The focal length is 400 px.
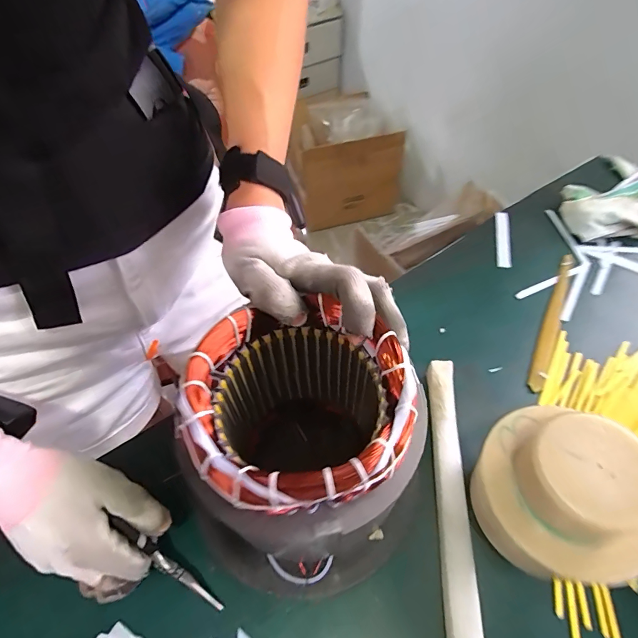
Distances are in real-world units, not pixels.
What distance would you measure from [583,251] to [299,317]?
0.454 metres

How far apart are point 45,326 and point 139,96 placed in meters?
0.195

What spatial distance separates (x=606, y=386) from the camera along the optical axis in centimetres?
40.7

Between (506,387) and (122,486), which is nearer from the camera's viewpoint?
(122,486)

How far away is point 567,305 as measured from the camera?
1.526 ft

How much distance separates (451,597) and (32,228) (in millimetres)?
396

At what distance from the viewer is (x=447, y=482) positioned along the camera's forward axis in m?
0.331

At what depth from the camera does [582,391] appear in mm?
405

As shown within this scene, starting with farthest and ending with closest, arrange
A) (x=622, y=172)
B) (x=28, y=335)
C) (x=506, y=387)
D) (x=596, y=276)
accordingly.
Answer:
(x=622, y=172)
(x=596, y=276)
(x=506, y=387)
(x=28, y=335)

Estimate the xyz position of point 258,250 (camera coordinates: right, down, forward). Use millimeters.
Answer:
(-41, -47, 271)

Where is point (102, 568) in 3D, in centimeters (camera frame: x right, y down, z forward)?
(-14.9, 17.2, 27.3)

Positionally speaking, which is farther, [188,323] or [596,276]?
[596,276]

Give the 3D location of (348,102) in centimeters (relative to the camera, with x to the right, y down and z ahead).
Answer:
(10.4, -77.5, 141.7)

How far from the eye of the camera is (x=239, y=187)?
0.299m

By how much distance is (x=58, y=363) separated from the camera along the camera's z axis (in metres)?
0.369

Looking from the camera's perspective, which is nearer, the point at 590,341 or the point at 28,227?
the point at 28,227

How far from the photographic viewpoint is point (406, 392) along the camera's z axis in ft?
0.736

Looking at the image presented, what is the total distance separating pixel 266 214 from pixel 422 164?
4.758 ft

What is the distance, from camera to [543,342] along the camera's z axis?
437 mm

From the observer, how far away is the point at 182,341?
45.6 centimetres

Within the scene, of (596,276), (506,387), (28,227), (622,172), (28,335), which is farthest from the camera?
(622,172)

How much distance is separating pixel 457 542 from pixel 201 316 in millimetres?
332

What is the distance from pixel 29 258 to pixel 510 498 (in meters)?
0.373
